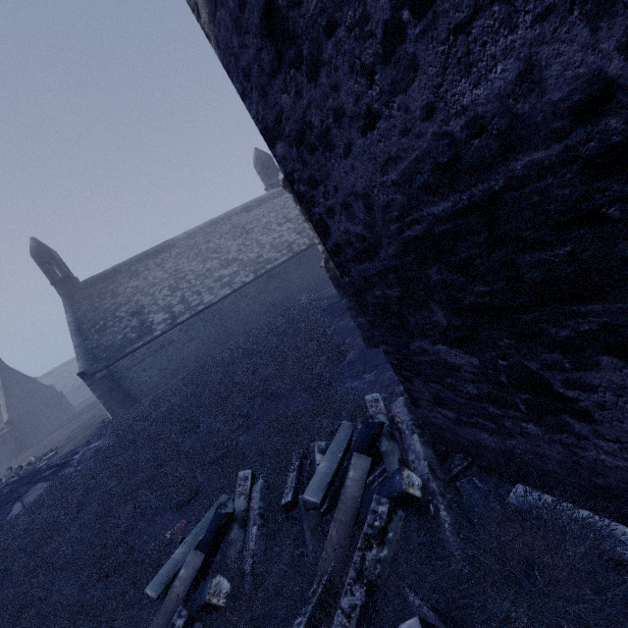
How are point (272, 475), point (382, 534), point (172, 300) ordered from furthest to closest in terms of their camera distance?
point (172, 300)
point (272, 475)
point (382, 534)

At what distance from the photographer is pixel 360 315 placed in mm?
6848

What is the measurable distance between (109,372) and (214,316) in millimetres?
6722

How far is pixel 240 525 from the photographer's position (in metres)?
3.55

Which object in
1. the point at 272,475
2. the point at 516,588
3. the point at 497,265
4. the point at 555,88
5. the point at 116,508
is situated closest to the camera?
the point at 555,88

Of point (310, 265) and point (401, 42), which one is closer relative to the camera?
point (401, 42)

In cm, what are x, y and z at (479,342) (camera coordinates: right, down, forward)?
(110, 19, 208)

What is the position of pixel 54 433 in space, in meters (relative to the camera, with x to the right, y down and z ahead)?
(-25.00, 11.49, 30.25)

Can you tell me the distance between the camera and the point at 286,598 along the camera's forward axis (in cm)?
256

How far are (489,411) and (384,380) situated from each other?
10.5 ft

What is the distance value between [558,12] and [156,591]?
4.98 m

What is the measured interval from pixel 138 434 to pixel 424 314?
35.7 feet

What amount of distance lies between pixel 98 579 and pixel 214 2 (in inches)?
268

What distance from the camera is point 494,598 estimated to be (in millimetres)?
1860

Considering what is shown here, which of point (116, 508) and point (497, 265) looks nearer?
point (497, 265)

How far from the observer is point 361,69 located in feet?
5.47

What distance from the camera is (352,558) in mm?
2557

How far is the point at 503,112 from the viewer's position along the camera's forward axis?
1.27 metres

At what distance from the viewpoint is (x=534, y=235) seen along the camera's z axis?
144cm

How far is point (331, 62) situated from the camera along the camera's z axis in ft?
5.89

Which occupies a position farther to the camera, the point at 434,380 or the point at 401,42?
the point at 434,380

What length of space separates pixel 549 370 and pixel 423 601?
5.56 ft

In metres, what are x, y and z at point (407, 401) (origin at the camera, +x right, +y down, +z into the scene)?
(1.11, 1.04, 3.71)
